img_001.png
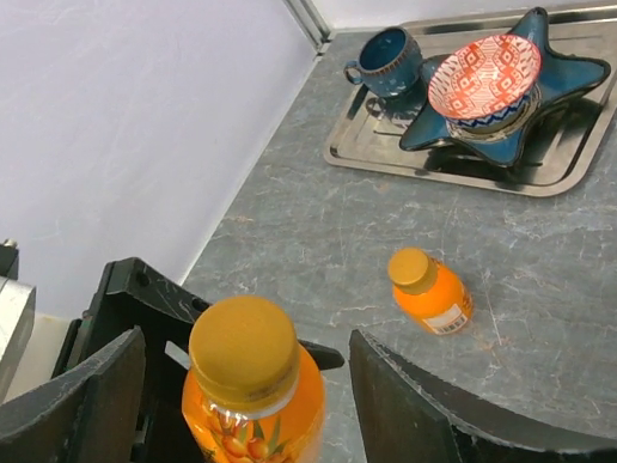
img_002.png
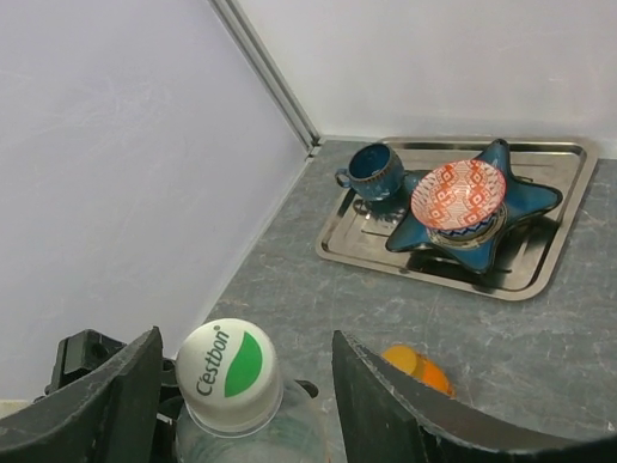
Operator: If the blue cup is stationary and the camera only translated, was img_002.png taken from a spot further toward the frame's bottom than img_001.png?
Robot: No.
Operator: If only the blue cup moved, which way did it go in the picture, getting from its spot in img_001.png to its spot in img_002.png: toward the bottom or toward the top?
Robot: Toward the bottom.
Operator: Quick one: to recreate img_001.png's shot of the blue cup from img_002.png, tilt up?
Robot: No.
